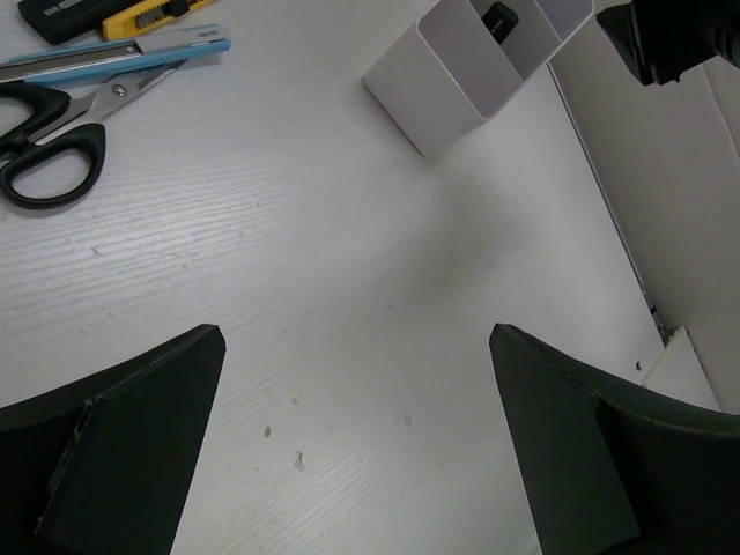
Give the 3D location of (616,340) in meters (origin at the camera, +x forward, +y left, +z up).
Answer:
(0.554, -0.300, -0.070)

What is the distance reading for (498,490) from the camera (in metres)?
0.37

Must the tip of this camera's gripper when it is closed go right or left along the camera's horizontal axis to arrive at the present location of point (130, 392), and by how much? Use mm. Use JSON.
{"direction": "left", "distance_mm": 45}

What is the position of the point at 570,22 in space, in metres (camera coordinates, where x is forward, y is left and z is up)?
(0.389, -0.171, 0.227)

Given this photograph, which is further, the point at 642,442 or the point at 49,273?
the point at 49,273

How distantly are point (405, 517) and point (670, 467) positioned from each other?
28.1 cm

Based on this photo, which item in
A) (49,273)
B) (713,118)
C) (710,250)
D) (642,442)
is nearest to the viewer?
(642,442)

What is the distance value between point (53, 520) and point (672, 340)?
2.460 feet

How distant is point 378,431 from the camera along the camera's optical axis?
1.024 ft

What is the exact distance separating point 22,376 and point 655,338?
69.6 centimetres

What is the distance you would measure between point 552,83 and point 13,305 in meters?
0.64

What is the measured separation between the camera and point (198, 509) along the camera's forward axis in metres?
0.23

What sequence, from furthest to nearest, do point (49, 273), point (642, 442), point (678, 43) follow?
point (678, 43)
point (49, 273)
point (642, 442)

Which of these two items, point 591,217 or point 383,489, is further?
point 591,217

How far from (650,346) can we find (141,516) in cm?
66.6

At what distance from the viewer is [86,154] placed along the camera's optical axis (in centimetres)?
23.9

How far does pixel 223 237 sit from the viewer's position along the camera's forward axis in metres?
0.28

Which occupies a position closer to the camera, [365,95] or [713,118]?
[365,95]

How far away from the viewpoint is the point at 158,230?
255 millimetres

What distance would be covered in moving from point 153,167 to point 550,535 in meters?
0.26

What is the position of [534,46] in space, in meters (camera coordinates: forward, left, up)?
(0.387, -0.139, 0.205)

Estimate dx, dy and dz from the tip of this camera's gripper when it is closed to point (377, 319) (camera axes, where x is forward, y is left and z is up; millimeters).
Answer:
(185, -9, -10)

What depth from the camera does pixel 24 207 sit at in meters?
0.21

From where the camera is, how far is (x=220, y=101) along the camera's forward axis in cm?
29.8

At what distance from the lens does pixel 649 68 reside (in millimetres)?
299

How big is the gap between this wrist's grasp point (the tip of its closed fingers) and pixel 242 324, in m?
0.14

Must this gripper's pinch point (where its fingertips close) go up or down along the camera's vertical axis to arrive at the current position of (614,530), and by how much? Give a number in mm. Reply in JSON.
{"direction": "down", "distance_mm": 26}
